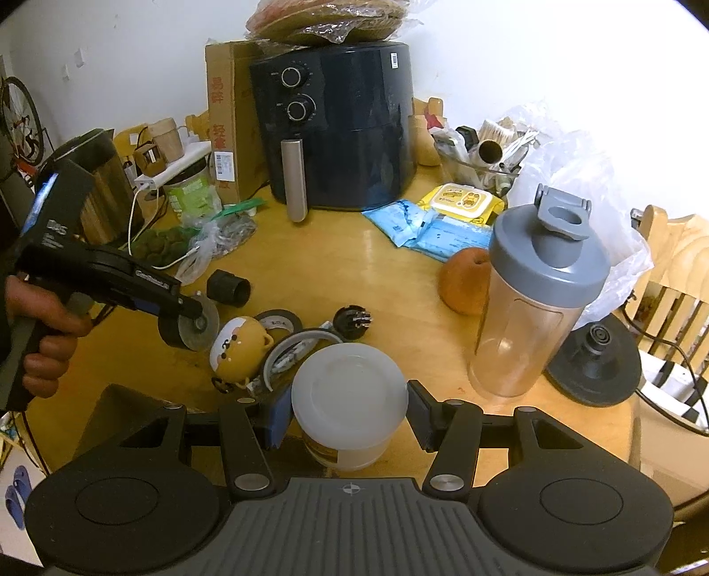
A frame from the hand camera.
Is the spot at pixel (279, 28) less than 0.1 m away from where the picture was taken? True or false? False.
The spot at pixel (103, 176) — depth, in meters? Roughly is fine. Estimated at 0.51 m.
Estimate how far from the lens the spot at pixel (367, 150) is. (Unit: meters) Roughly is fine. Looks like 0.48 m.
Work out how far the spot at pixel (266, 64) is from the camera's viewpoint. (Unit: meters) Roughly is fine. Maybe 0.40 m.
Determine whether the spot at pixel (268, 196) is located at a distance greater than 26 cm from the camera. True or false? True.
